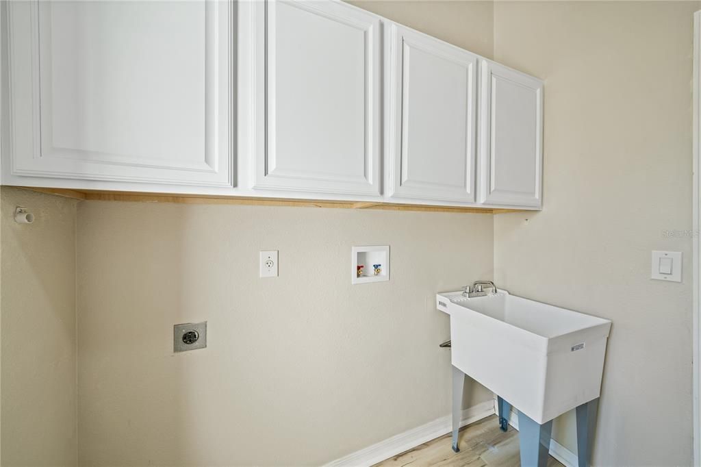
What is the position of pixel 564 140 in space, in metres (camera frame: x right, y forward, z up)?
(1.10, 1.49, 0.48)

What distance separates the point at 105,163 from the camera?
2.46ft

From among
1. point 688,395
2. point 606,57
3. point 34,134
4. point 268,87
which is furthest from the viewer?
point 606,57

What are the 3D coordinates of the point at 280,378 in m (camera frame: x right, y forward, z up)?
(-0.32, 1.30, -0.65)

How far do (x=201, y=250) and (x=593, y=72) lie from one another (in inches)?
76.4

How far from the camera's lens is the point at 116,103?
758mm

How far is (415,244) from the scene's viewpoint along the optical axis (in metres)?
1.62

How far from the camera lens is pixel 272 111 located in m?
0.93

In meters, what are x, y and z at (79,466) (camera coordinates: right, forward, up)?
(-0.94, 1.00, -0.81)

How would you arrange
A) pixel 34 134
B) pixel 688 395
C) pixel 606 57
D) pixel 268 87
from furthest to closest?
pixel 606 57, pixel 688 395, pixel 268 87, pixel 34 134

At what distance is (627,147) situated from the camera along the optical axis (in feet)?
4.14

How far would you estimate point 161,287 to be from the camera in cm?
109

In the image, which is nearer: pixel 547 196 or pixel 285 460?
pixel 285 460

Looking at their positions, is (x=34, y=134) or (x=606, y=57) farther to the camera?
(x=606, y=57)

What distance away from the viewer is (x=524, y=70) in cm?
166

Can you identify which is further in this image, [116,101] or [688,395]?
[688,395]

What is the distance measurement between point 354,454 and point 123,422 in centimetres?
105

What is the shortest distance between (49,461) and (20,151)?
0.86 m

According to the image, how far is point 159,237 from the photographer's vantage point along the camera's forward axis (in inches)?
42.5

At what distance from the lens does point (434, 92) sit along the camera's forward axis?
123 centimetres

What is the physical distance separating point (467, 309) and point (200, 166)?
1.30 metres

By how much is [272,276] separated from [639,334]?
1.59m

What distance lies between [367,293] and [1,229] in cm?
125
